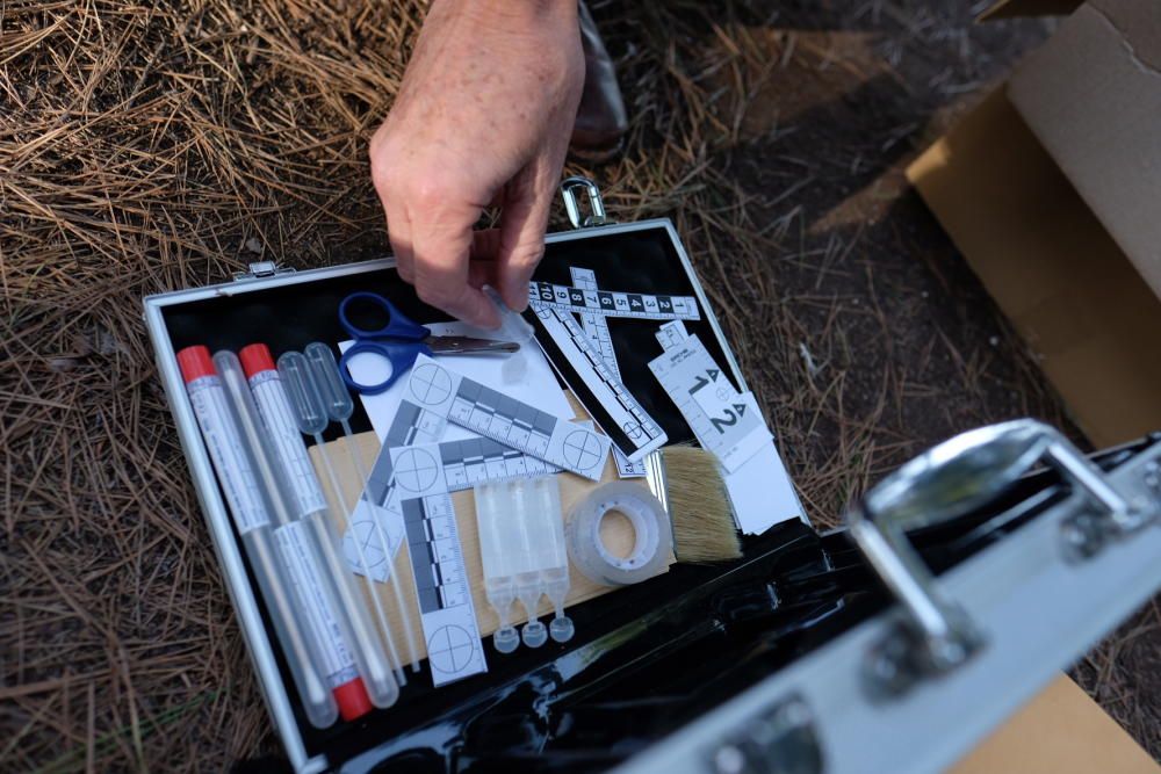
**Depth estimate for the blue-handled scissors @ (x=399, y=342), please.
Options: 721 mm | 476 mm**
476 mm

**Depth estimate for the roll of clear tape @ (x=642, y=541), please.
Options: 474 mm | 338 mm**
474 mm

**Depth estimate for the plastic test tube @ (x=254, y=527), please.
Options: 1278 mm | 720 mm | 406 mm**
406 mm

**From end to end, how long is the plastic test tube @ (x=254, y=527)?
Options: 162 mm | 480 mm | 828 mm | 279 mm**
162 mm

**width of the roll of clear tape @ (x=642, y=541)?
Options: 68 mm | 48 mm**
48 mm

